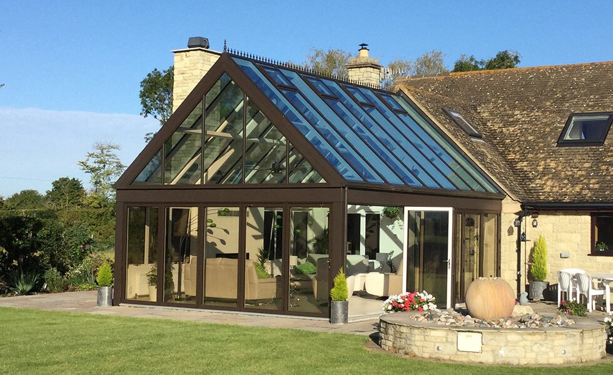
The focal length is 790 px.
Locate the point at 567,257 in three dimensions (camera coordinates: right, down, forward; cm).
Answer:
(619, 167, 1869)

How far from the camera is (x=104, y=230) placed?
1235 inches

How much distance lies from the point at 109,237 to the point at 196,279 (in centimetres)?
1625

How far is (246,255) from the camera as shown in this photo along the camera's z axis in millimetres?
14773

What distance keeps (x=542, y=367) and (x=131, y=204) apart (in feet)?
30.0

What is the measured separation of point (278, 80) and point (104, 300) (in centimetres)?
562

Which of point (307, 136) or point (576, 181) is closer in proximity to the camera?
point (307, 136)

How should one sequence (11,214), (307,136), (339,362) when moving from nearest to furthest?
(339,362) → (307,136) → (11,214)

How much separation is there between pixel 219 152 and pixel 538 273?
335 inches

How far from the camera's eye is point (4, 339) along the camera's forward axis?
11.6 metres

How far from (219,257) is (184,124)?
2.72 metres

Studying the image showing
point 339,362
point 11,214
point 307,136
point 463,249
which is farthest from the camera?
point 11,214

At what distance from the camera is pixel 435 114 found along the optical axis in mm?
19938

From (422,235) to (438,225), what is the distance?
0.38 meters

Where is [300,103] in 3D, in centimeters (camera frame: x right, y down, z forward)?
(-12, -164, 1540)

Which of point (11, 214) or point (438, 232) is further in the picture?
point (11, 214)

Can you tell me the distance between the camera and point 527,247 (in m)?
19.3

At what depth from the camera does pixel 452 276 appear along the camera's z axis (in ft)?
52.0

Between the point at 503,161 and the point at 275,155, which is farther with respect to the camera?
the point at 503,161

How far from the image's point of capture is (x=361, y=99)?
17891 millimetres

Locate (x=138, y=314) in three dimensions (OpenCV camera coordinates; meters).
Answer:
(-3.11, 2.35, 14.60)

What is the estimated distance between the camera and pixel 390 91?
65.8 ft

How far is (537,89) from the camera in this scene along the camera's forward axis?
74.4 ft
